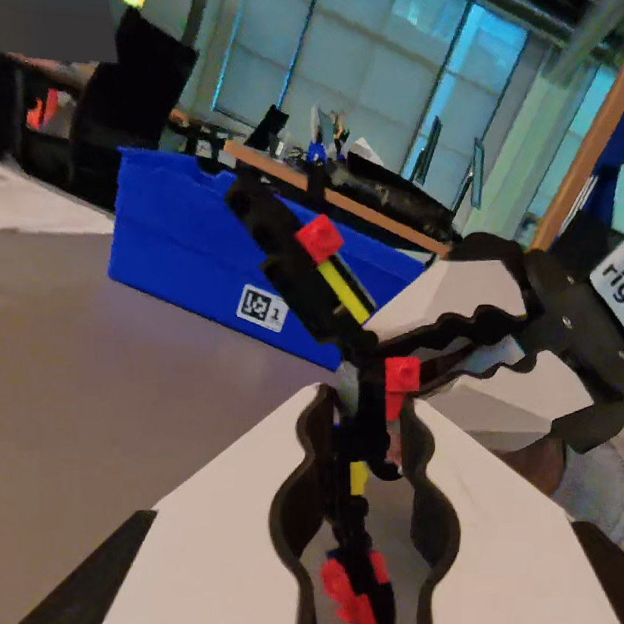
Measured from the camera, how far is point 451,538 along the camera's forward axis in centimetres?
8.9

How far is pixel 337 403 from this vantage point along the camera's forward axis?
0.14 meters

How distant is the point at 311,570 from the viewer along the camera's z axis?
0.26 metres

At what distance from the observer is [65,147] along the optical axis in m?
2.58

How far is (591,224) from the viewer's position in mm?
2458

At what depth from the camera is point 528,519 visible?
8.6cm

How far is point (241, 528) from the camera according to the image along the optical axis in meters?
0.09

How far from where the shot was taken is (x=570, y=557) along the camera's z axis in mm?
77

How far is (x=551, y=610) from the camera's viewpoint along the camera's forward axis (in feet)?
0.22
